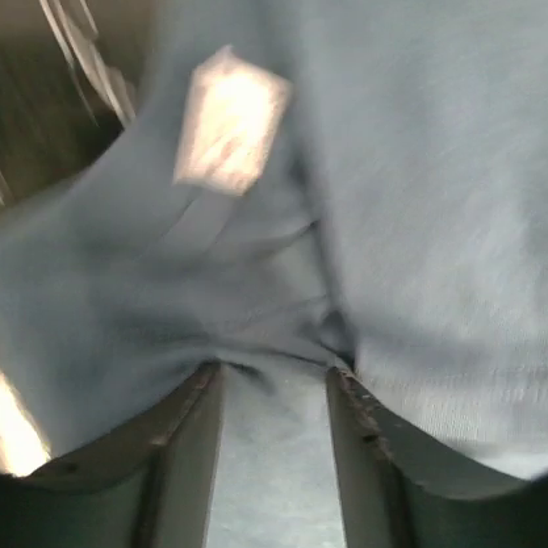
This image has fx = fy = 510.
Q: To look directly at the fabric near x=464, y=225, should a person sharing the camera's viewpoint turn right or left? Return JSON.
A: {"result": "right"}
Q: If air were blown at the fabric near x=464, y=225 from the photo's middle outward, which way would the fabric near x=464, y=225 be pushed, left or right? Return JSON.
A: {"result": "right"}
